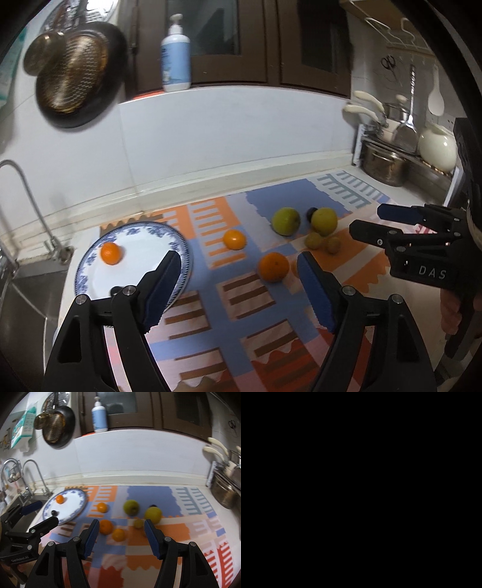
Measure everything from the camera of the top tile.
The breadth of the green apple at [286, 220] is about 5 cm.
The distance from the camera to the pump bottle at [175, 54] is 26 cm.
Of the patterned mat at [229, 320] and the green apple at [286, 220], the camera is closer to the patterned mat.
